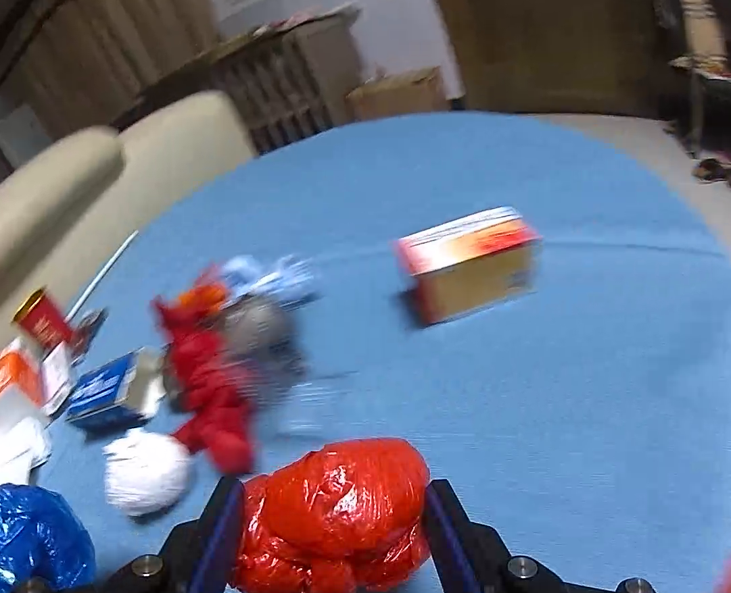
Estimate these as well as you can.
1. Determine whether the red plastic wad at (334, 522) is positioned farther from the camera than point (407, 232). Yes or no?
No
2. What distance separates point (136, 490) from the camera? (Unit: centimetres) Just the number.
20.7
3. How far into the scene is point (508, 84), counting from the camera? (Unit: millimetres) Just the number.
2267
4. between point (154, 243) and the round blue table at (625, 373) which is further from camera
point (154, 243)
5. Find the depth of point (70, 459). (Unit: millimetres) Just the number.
297
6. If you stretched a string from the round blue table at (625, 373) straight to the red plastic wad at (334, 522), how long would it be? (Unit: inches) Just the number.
7.8
